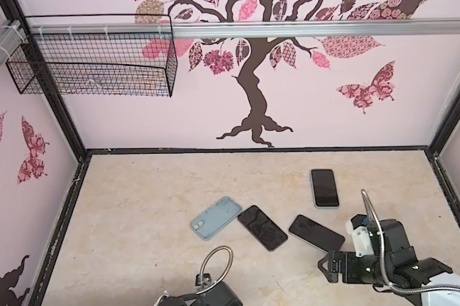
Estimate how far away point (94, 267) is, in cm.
97.2
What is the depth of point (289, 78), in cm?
109.7
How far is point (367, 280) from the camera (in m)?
0.758
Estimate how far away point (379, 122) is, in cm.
120.6
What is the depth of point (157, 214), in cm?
107.8
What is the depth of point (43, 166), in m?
1.057
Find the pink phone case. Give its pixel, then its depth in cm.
(324, 193), 114.0 cm
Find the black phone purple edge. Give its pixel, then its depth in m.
(270, 239), 1.001 m
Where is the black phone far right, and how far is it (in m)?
(320, 236), 1.036 m
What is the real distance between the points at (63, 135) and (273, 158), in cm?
66.8
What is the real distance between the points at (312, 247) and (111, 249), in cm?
54.1
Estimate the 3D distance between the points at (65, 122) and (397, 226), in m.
0.976
